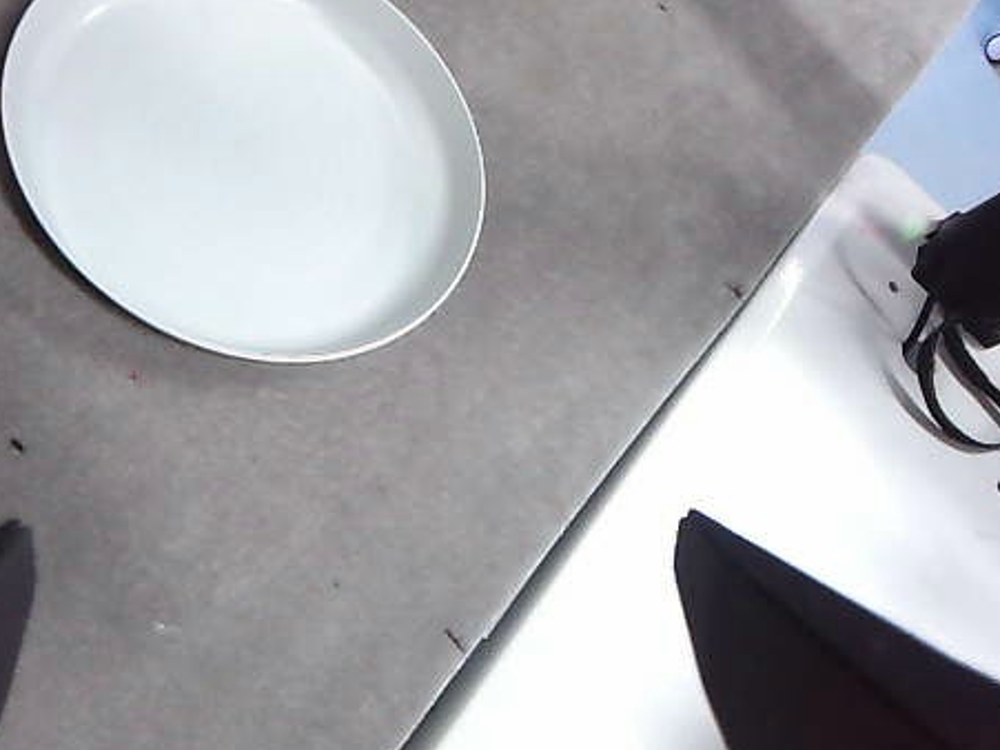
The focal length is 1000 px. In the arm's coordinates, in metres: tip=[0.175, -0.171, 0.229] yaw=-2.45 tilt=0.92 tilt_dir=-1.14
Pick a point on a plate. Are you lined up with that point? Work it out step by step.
Plate: at (245, 145)
Going straight down, the gripper lands at: (134, 742)
Offset right in the picture ~ 0.017 m
Offset up in the picture ~ 0.212 m
Picture right, in the arm's axes = (cos(yaw), sin(yaw)) = (cos(-2.45), sin(-2.45)) = (-0.770, -0.638)
Picture up, in the arm's axes = (-sin(yaw), cos(yaw)) = (0.638, -0.770)
Move = offset right * picture right + offset up * picture up = 0.017 * (-0.770, -0.638) + 0.212 * (0.638, -0.770) = (0.122, -0.174) m
Goal = tip + move = (0.175, -0.171) + (0.122, -0.174) = (0.297, -0.345) m
Length of the move = sqrt(0.122**2 + (-0.174)**2) = 0.213 m
Lined up (within 0.02 m)? 0.213 >= 0.02, so no
